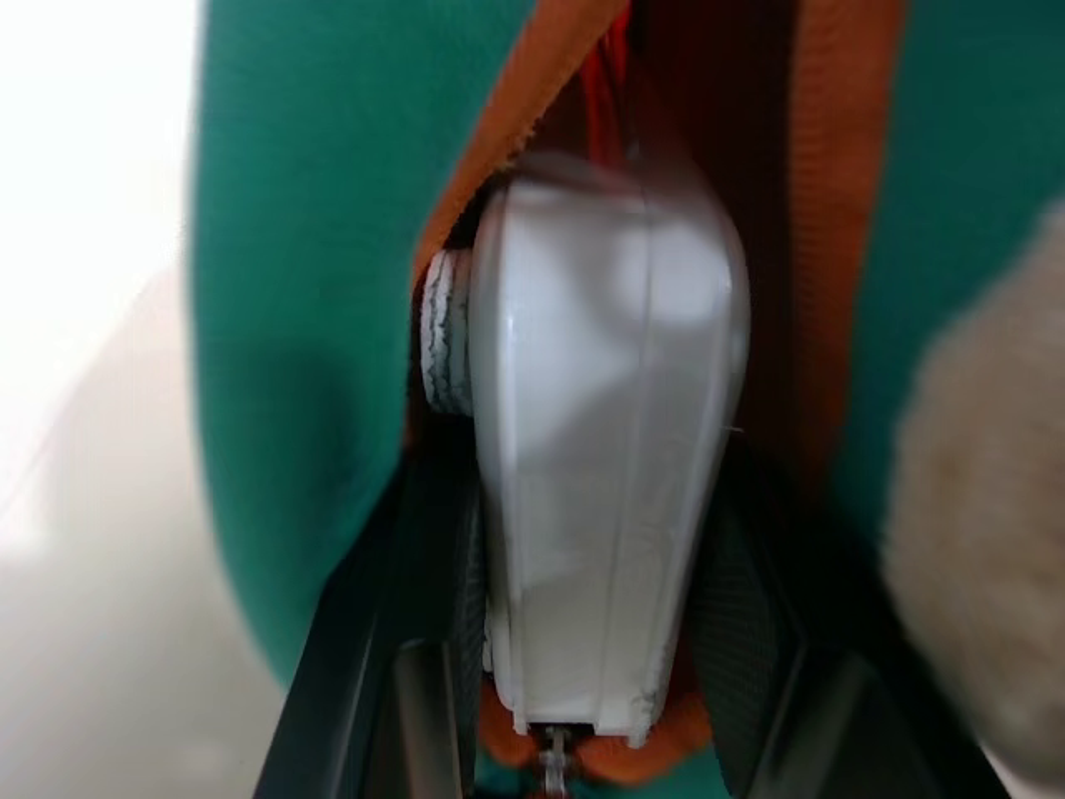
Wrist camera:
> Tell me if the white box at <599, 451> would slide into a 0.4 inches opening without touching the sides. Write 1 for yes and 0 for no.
0
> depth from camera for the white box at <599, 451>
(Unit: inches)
Approx. 2.6 inches.
